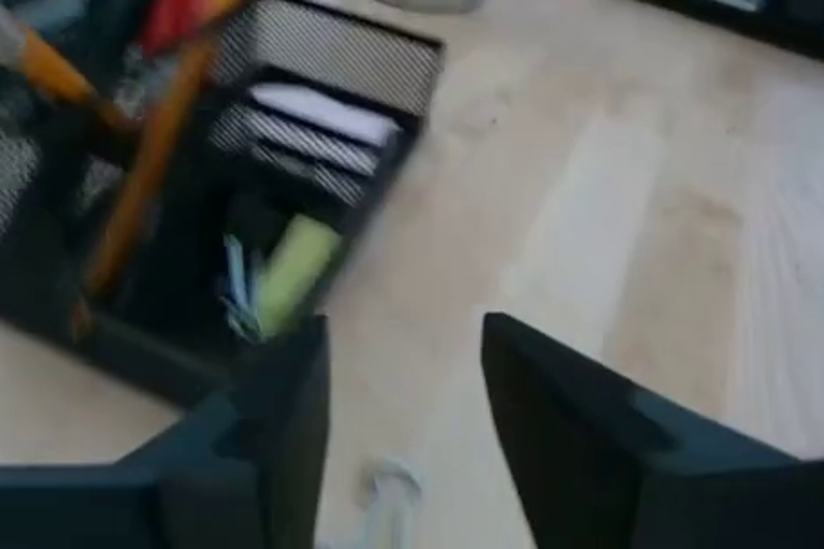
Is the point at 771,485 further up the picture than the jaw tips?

No.

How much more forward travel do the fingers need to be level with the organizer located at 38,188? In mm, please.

52

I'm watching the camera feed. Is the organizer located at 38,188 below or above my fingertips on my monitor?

Above.

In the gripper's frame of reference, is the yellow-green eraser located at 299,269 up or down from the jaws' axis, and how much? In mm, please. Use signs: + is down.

34

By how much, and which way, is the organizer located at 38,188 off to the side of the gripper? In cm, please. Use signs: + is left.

9.2

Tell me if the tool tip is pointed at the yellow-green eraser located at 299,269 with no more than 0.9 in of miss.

No.

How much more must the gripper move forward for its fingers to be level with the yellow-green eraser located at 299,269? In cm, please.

10.6

